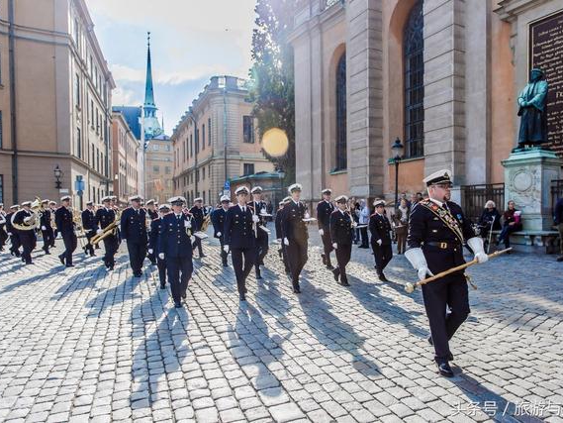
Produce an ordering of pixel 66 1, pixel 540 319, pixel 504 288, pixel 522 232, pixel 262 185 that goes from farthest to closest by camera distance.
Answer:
pixel 262 185
pixel 66 1
pixel 522 232
pixel 504 288
pixel 540 319

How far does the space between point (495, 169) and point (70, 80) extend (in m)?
26.9

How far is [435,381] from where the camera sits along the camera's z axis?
410cm

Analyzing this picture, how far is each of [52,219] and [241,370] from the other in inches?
657

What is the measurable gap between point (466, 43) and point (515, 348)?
14106 millimetres

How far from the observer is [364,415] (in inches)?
138

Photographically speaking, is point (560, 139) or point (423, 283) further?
point (560, 139)

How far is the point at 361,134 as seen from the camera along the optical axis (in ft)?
69.1

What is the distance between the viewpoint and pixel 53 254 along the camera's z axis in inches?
615

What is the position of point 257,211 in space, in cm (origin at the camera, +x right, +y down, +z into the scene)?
(-66, 0, 1235)

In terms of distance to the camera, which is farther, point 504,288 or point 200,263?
point 200,263

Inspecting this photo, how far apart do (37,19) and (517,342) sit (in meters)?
32.3

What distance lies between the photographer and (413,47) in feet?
65.2

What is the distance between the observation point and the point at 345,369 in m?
4.46

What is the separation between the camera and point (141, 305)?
747 cm

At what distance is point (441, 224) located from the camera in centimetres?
443

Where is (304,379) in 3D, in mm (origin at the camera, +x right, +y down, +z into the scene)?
(216, 1592, 4212)

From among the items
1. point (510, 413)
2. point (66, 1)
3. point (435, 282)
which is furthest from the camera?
point (66, 1)

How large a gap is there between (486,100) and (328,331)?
12876mm

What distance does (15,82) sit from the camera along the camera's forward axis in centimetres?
2760

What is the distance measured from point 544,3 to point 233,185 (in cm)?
3296

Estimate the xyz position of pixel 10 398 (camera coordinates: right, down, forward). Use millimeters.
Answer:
(-2398, 1655, 3969)

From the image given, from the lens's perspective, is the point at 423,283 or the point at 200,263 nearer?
the point at 423,283
